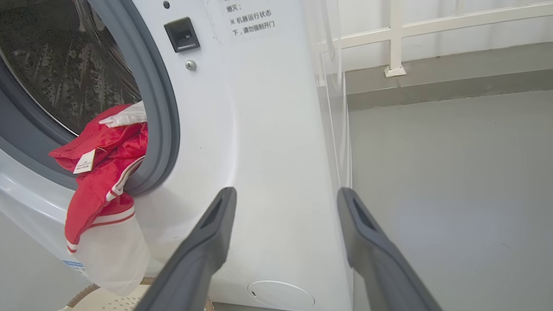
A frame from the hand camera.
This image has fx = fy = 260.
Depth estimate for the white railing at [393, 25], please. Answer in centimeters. approximately 76.5 centimeters
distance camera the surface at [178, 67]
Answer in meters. approximately 0.202 meters
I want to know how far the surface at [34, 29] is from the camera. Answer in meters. approximately 0.419 meters
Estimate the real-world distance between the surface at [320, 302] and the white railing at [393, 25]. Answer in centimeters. approximately 79.3 centimeters
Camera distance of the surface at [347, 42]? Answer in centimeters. approximately 81.8 centimeters
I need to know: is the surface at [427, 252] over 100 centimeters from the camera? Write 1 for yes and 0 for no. 0
